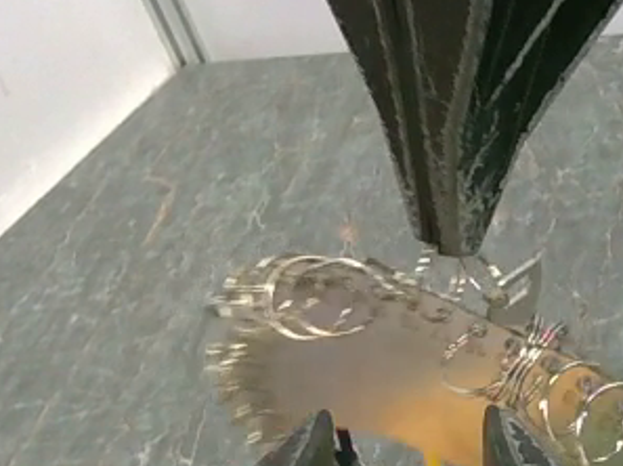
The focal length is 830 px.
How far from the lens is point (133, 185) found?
2.395 feet

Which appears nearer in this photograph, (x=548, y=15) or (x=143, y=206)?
(x=548, y=15)

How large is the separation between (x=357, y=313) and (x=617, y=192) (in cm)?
35.4

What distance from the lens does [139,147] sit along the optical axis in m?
0.789

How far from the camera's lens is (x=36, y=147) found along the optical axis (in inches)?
31.89

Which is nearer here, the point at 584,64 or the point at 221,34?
the point at 584,64

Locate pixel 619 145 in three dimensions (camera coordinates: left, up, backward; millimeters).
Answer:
(-207, 59, -542)

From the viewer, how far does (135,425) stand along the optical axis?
0.483m

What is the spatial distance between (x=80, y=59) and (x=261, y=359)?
69.7 centimetres

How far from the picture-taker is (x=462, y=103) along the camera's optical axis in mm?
151

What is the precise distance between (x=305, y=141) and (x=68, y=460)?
32.6 cm

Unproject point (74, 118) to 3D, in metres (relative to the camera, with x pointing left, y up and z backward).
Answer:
(0.225, 0.107, -0.845)

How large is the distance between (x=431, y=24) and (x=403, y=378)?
0.288ft

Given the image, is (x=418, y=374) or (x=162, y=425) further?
(x=162, y=425)

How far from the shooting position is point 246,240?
23.69 inches

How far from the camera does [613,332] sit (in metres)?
0.411

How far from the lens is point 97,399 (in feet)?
1.684

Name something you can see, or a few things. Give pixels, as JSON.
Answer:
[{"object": "keyring", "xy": [575, 410]}]
